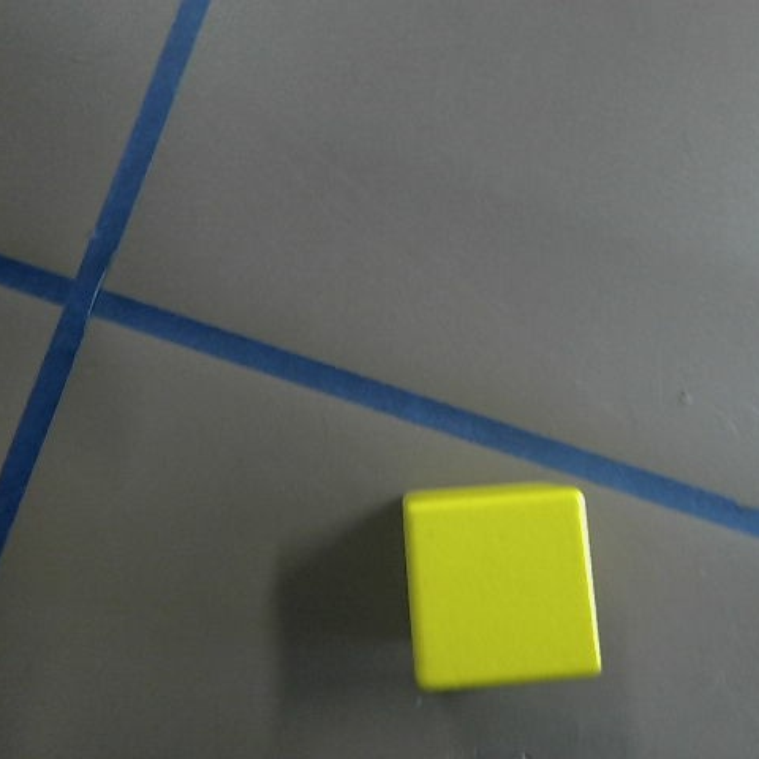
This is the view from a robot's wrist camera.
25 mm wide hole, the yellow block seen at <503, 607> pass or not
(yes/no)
no
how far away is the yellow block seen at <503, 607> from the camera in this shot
196 mm
